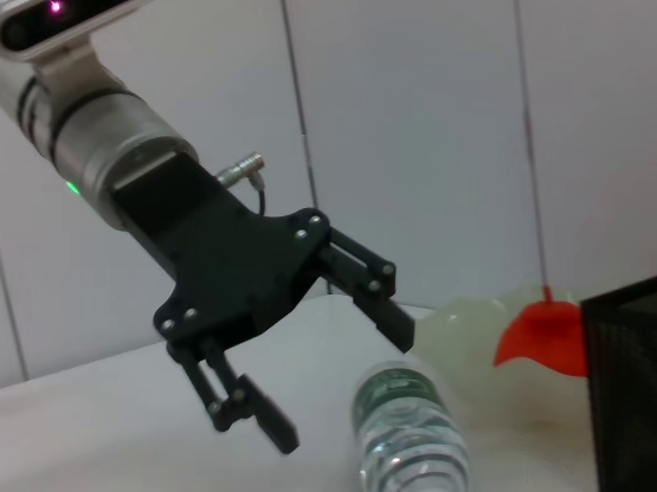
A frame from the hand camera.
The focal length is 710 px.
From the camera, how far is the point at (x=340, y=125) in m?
About 0.923 m
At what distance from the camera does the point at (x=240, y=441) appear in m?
About 0.536 m
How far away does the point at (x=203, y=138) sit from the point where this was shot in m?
About 0.915 m
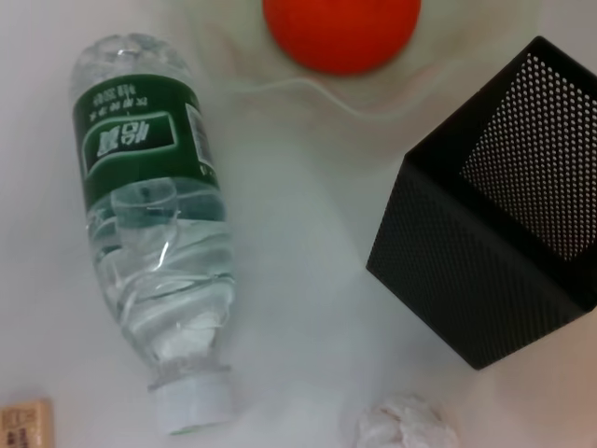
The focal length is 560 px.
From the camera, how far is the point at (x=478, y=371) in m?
About 0.262 m
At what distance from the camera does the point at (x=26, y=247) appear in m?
About 0.286 m
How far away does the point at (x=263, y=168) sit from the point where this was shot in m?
About 0.304 m
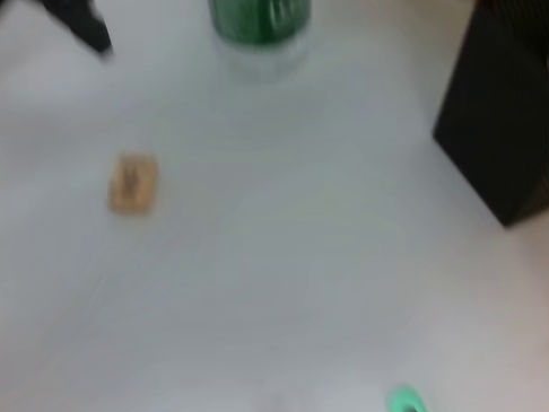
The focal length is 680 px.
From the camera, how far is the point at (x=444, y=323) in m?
About 0.337 m
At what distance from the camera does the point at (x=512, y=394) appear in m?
About 0.321 m
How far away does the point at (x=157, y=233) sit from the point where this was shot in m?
About 0.364 m
